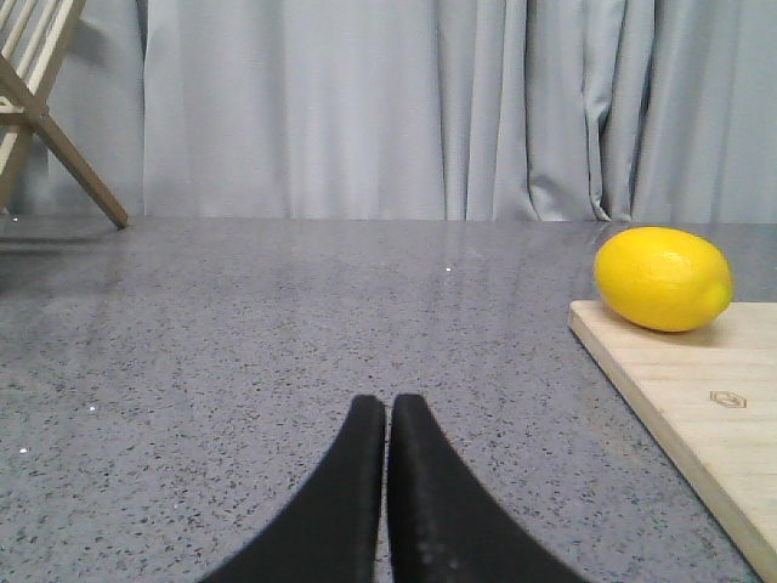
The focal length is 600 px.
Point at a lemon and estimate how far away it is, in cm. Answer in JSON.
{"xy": [664, 277], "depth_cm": 35.6}
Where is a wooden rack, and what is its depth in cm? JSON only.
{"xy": [35, 85], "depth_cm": 53.0}
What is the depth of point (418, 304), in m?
0.48
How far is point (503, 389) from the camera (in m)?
0.35
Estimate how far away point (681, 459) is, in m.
0.28
